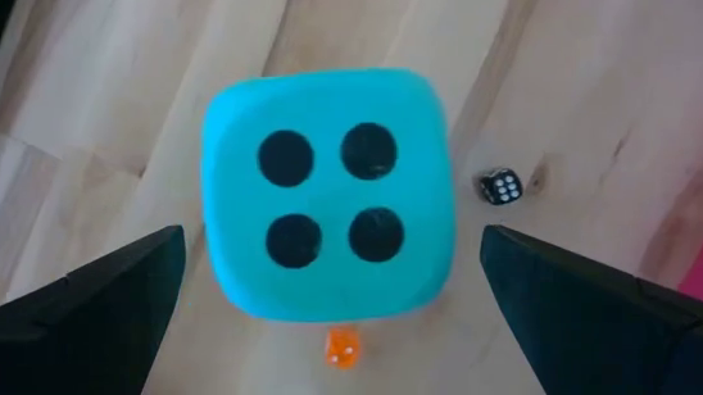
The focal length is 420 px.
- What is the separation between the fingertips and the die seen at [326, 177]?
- The distance from the fingertips to the die seen at [326, 177] is 0.024 metres.
